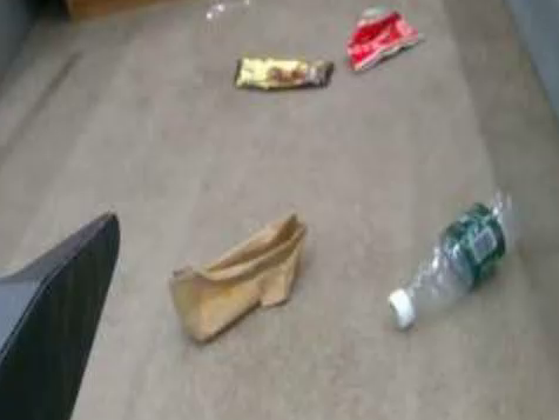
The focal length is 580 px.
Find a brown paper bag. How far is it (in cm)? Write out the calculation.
Pixel: (217, 294)
Opposite edges: (177, 313), (299, 251)
Span in pixels = sqrt((299 - 177)^2 + (313 - 251)^2) = 137 px
Actual span: about 16.7 cm
Depth = focal length * actual span / span in pixels = 580 * 16.7 / 137 = 70.7 cm
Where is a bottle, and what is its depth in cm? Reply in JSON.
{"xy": [476, 241], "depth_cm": 67.0}
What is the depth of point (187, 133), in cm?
113.0
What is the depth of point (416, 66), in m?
1.120
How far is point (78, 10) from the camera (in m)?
1.759
